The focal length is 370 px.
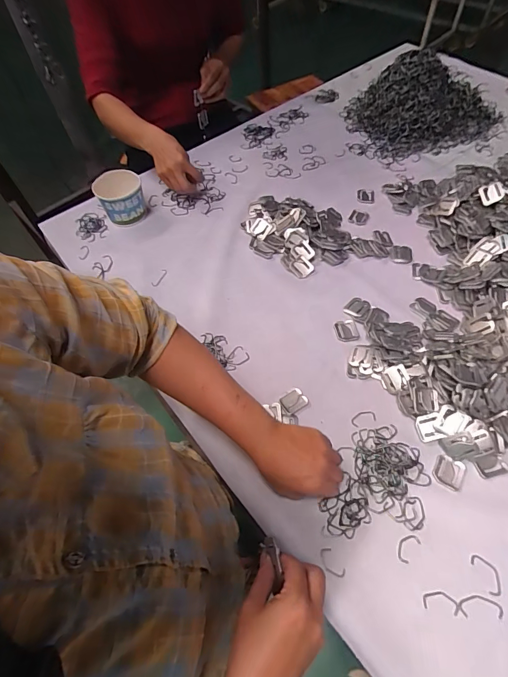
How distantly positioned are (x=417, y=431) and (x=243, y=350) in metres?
0.282

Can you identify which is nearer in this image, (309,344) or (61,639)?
(61,639)

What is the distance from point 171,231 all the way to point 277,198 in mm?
233

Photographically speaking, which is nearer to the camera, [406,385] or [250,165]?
[406,385]

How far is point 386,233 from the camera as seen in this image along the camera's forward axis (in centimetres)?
71.2

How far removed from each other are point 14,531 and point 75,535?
0.038 m

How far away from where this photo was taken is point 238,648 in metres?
0.298

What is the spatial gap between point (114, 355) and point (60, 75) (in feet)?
3.996

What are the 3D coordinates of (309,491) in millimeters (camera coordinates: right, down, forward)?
(62, 172, 415)

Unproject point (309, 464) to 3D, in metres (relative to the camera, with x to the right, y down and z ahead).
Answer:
(0.062, 0.142, 0.417)

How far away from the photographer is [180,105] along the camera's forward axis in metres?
0.894

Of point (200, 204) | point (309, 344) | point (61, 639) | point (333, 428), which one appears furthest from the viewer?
point (200, 204)

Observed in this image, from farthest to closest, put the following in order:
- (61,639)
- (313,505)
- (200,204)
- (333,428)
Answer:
(200,204) > (333,428) > (313,505) > (61,639)

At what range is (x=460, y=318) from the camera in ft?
1.992

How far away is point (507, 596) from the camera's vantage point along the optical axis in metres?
0.413

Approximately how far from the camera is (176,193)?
2.622 ft

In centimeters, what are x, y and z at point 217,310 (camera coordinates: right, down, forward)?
(-6.4, -4.9, 64.8)

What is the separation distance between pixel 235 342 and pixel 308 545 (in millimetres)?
307

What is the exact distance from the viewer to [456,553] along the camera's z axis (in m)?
0.438

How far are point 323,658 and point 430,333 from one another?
996 millimetres

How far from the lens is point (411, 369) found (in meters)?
0.540

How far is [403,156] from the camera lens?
84.6cm
